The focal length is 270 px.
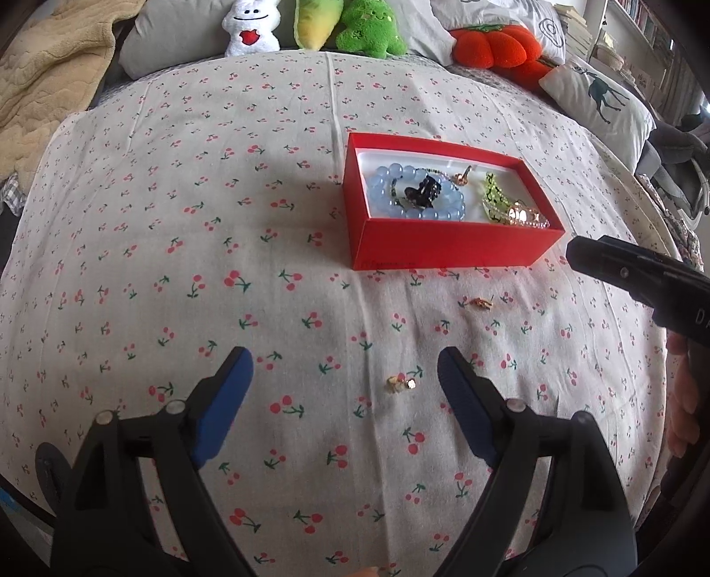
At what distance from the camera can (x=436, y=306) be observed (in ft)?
0.612

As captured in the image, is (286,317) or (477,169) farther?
(477,169)

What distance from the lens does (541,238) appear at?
0.582ft

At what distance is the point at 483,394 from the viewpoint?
7.5 centimetres

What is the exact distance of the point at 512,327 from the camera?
17.9 cm

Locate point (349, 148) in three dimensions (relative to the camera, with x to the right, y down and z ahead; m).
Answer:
(0.005, -0.101, 0.195)

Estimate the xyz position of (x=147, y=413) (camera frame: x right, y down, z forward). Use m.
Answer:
(-0.120, 0.082, 0.120)

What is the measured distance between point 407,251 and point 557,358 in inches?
6.21

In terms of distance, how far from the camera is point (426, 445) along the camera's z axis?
0.438 ft

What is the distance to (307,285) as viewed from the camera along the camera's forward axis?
178 millimetres

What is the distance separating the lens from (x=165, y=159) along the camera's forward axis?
0.763 ft

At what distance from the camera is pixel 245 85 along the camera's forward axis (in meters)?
0.291

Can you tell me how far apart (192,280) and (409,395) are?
0.160m

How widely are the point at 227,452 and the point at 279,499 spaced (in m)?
0.040

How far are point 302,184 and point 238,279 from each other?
103 mm

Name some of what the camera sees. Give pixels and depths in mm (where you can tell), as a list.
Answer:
- red box (443, 252): 185 mm
- deer pillow (595, 98)

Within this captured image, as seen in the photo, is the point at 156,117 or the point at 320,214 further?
the point at 156,117

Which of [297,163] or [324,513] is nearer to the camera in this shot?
[324,513]
